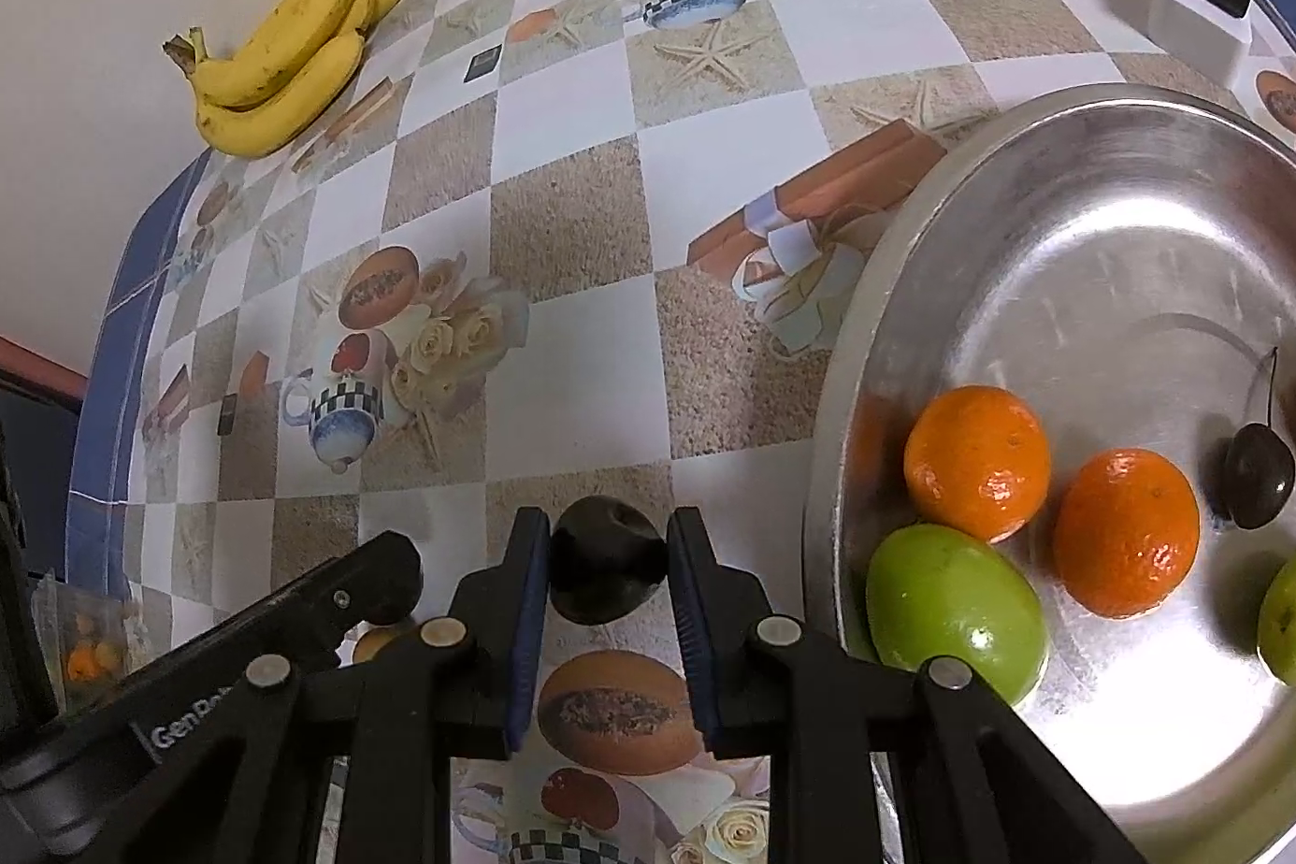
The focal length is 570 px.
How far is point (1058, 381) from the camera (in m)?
0.120
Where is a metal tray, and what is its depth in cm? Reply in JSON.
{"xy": [1048, 297], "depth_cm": 12.5}
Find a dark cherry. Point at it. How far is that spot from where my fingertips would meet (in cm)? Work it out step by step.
Where the fingertips would meet: pixel (606, 536), depth ≈ 12.9 cm
Dark cherry: pixel (606, 559), depth ≈ 11.2 cm
Ahead = object depth - fingertip depth = 11.2 - 12.9 = -1.7 cm
Right of the fingertips ≈ 0.0 cm
Down from the fingertips ≈ 0.0 cm
Distance = √(ahead² + right² + down²) = √((-1.7)² + 0.0² + 0.0²) = 1.7 cm
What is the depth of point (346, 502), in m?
0.221
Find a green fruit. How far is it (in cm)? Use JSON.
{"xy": [939, 593], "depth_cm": 9.2}
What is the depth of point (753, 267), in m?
0.170
